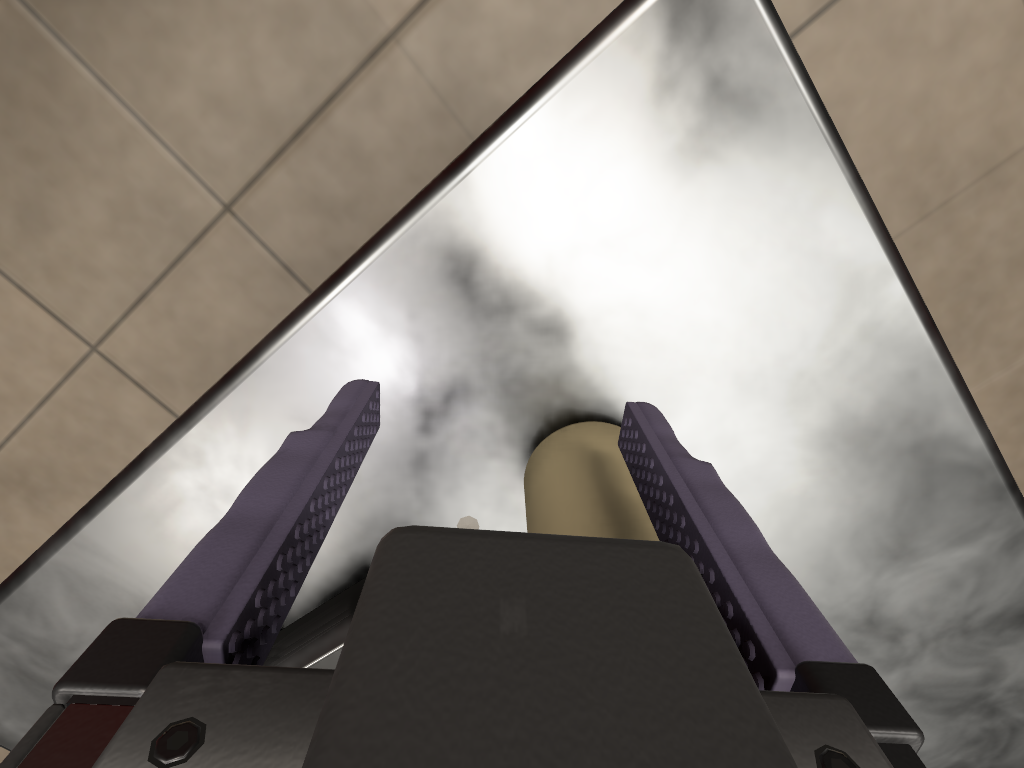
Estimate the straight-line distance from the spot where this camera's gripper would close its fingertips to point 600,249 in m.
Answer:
0.110

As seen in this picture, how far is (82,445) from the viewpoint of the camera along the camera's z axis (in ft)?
3.855

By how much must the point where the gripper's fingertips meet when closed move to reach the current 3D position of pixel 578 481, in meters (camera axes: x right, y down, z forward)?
(0.031, 0.031, 0.043)

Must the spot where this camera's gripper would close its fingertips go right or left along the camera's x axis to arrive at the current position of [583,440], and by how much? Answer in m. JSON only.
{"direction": "right", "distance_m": 0.037}

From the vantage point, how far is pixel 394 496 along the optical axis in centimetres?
28.6

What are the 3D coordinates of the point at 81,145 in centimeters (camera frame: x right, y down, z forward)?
(-80.6, -44.7, 93.7)

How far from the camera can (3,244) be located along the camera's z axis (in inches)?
39.40

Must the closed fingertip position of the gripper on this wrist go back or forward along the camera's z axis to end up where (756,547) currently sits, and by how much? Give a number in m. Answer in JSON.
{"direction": "back", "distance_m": 0.067}

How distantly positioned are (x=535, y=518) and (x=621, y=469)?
0.140ft

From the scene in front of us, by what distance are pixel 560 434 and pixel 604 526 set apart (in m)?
0.077

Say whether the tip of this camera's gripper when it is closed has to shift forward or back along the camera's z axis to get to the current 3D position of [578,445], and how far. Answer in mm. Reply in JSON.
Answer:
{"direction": "forward", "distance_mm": 68}

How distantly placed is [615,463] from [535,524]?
44 mm

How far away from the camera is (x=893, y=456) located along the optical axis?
0.283 metres

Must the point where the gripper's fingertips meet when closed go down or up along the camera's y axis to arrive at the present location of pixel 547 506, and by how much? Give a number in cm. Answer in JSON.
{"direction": "down", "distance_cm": 4.2}

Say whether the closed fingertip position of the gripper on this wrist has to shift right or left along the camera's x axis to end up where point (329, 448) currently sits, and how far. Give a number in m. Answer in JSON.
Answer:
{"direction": "left", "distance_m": 0.041}

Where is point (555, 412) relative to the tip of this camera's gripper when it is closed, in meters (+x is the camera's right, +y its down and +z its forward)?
(0.027, 0.005, 0.100)

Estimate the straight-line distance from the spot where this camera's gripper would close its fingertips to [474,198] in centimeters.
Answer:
11.1

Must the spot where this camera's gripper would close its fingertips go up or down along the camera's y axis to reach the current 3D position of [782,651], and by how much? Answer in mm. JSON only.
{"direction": "down", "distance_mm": 32}

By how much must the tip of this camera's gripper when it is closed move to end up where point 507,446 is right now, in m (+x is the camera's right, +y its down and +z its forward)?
(0.001, 0.024, 0.107)

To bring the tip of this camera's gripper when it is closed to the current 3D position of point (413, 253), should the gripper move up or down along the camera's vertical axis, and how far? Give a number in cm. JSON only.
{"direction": "up", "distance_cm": 7.1}
